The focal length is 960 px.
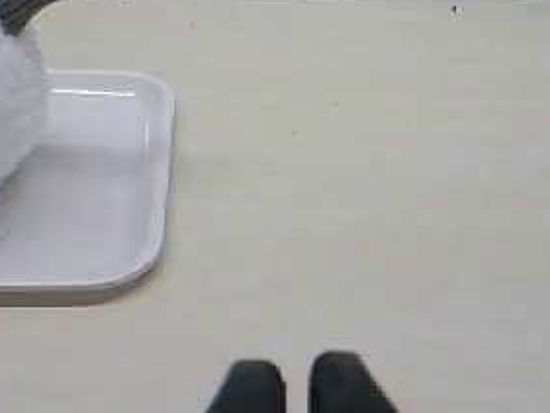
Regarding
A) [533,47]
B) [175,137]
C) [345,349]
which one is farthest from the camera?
[533,47]

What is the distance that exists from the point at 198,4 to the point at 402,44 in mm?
146

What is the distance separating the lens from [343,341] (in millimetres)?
401

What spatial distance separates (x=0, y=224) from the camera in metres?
0.452

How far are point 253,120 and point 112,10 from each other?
17.0cm

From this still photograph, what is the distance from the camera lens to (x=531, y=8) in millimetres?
702

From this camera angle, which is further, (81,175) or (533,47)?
(533,47)

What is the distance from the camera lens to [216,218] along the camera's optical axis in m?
0.466

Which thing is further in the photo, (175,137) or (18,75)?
(175,137)

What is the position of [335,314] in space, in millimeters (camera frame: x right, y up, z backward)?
(26, -46, -415)

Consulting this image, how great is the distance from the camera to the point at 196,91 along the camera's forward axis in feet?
1.870

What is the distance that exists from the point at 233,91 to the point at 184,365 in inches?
9.07

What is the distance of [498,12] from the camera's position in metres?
0.692

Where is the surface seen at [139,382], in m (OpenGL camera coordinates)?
(-0.053, -0.069, -0.375)

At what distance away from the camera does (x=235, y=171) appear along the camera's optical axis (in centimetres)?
50.2

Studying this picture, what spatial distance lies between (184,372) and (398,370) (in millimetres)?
86

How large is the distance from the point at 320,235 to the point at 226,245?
0.150 ft

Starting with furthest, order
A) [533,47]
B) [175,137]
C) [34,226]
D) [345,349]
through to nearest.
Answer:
[533,47] > [175,137] > [34,226] > [345,349]

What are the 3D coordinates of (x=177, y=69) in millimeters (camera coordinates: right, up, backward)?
(-60, 84, -592)

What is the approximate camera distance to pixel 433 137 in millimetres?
542

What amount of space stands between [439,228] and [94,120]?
20.0cm

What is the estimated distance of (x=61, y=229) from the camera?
45.1cm

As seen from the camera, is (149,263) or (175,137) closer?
(149,263)
